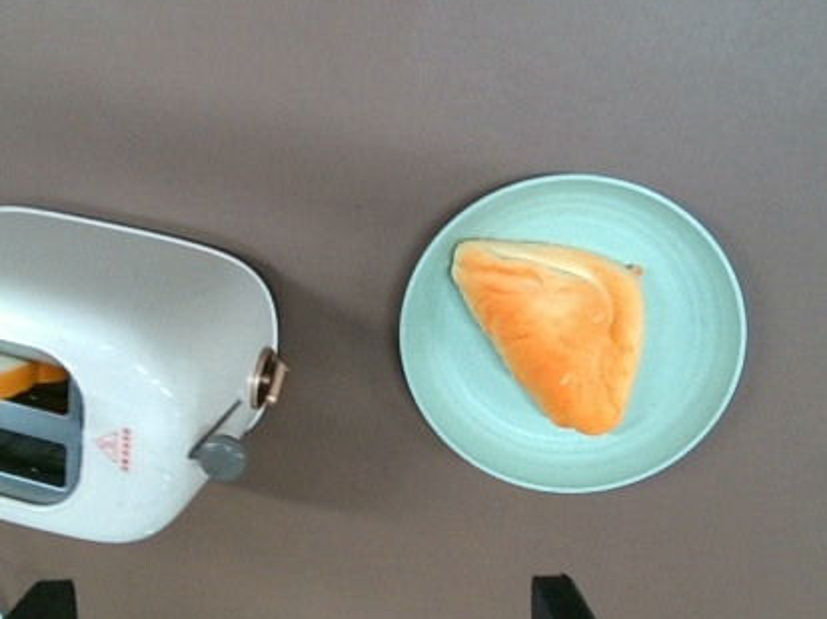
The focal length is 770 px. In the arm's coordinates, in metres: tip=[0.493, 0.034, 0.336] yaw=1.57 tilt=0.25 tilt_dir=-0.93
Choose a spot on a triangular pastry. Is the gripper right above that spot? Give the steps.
Triangular pastry: at (558, 308)
Going straight down, the gripper lands at: (456, 249)
Gap right in the picture ≈ 0.060 m
Gap up in the picture ≈ -0.027 m
Picture right, in the arm's axes = (cos(yaw), sin(yaw)) = (cos(1.57), sin(1.57)) = (0.001, 1.000)
Picture up, in the arm's axes = (-sin(yaw), cos(yaw)) = (-1.000, 0.001)
Move = gap right × picture right + gap up × picture up = 0.060 × (0.001, 1.000) + (-0.027) × (-1.000, 0.001) = (0.027, 0.060) m
New position = tip + move = (0.493, 0.034) + (0.027, 0.060) = (0.520, 0.094) m
Distance to move = √(0.027² + 0.060²) = 0.066 m
Lined up (within 0.02 m)? 0.066 ≥ 0.02, so no
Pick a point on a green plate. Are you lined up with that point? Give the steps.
Green plate: at (474, 406)
Going straight down, the gripper lands at: (456, 249)
Gap right in the picture ≈ 0.012 m
Gap up in the picture ≈ -0.105 m
Picture right, in the arm's axes = (cos(yaw), sin(yaw)) = (cos(1.57), sin(1.57)) = (0.001, 1.000)
Picture up, in the arm's axes = (-sin(yaw), cos(yaw)) = (-1.000, 0.001)
Move = gap right × picture right + gap up × picture up = 0.012 × (0.001, 1.000) + (-0.105) × (-1.000, 0.001) = (0.105, 0.012) m
New position = tip + move = (0.493, 0.034) + (0.105, 0.012) = (0.598, 0.046) m
Distance to move = √(0.105² + 0.012²) = 0.106 m
Lined up (within 0.02 m)? 0.106 ≥ 0.02, so no
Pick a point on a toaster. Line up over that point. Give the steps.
Toaster: at (158, 326)
Going straight down, the gripper lands at: (456, 249)
Gap right in the picture ≈ -0.135 m
Gap up in the picture ≈ -0.017 m
Picture right, in the arm's axes = (cos(yaw), sin(yaw)) = (cos(1.57), sin(1.57)) = (0.001, 1.000)
Picture up, in the arm's axes = (-sin(yaw), cos(yaw)) = (-1.000, 0.001)
Move = gap right × picture right + gap up × picture up = -0.135 × (0.001, 1.000) + (-0.017) × (-1.000, 0.001) = (0.017, -0.135) m
New position = tip + move = (0.493, 0.034) + (0.017, -0.135) = (0.510, -0.101) m
Distance to move = √(0.017² + (-0.135)²) = 0.136 m
Lined up already (within 0.02 m)? 0.136 ≥ 0.02, so no
